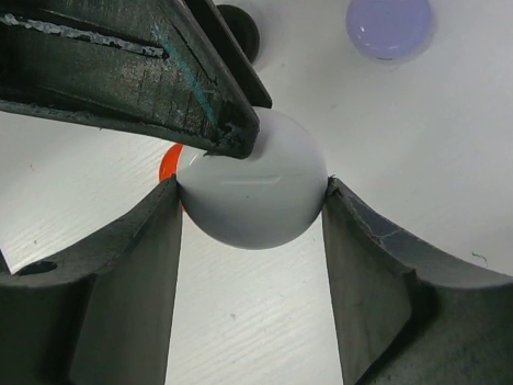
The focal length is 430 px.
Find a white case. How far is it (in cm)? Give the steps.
Position in the image: (251, 191)
Opposite edges: (187, 213), (320, 153)
Span in pixels = sqrt((320 - 187)^2 + (213 - 153)^2) = 146 px
Actual span: about 4.6 cm
Distance = focal length * actual span / span in pixels = 430 * 4.6 / 146 = 13.5 cm
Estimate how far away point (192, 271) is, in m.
0.295
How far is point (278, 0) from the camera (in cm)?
28.5
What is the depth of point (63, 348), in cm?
5.8
